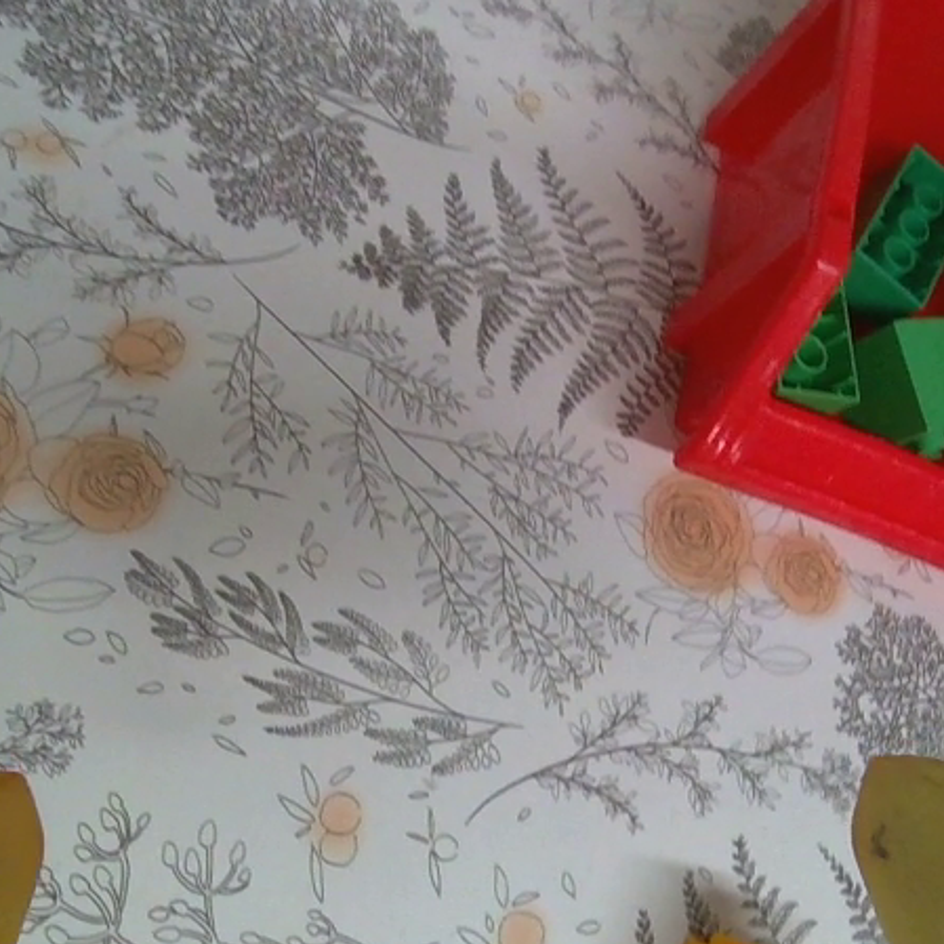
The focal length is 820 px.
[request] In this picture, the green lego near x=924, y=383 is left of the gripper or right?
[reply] right
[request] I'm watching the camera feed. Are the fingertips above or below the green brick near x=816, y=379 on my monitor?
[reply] below
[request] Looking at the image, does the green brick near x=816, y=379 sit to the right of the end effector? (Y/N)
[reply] Y
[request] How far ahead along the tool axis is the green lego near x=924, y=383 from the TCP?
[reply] 0.182 m
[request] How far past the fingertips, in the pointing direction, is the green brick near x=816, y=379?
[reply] 0.191 m
